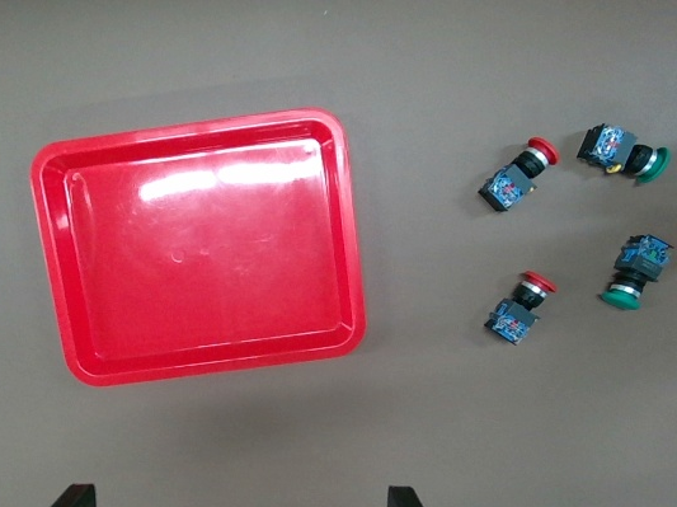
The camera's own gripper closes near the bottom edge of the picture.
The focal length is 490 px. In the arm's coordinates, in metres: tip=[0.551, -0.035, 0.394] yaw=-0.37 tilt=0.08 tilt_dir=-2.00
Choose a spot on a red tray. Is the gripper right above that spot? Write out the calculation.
Red tray: pixel (201, 247)
Where the gripper would land: (267, 306)
Gap right in the image ≈ -0.072 m
Gap up in the image ≈ 0.067 m
Image right, in the arm's axes = (cos(yaw), sin(yaw)) = (cos(-0.37), sin(-0.37)) = (0.932, -0.362)
Image up, in the arm's axes = (-sin(yaw), cos(yaw)) = (0.362, 0.932)
Move = gap right × image right + gap up × image up = -0.072 × (0.932, -0.362) + 0.067 × (0.362, 0.932) = (-0.043, 0.089) m
Goal = tip + move = (0.551, -0.035) + (-0.043, 0.089) = (0.508, 0.054) m
Distance to move = √((-0.043)² + 0.089²) = 0.099 m
Lined up (within 0.02 m)? 0.099 ≥ 0.02, so no
